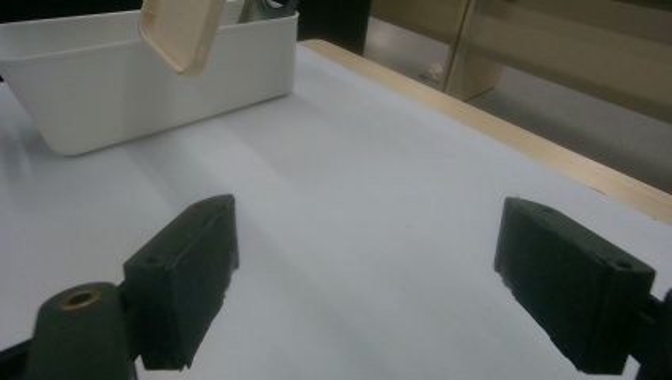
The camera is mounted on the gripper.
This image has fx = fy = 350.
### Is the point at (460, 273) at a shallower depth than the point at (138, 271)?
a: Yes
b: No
b

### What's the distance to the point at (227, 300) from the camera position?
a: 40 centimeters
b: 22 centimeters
b

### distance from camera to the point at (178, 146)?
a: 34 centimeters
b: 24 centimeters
a

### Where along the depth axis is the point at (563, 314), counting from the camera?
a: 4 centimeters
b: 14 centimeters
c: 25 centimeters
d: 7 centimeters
d

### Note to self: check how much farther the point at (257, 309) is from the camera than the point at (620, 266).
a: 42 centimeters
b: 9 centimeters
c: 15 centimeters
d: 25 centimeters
c

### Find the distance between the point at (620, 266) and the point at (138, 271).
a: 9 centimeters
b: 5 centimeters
a

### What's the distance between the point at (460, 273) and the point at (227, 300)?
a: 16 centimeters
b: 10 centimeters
a

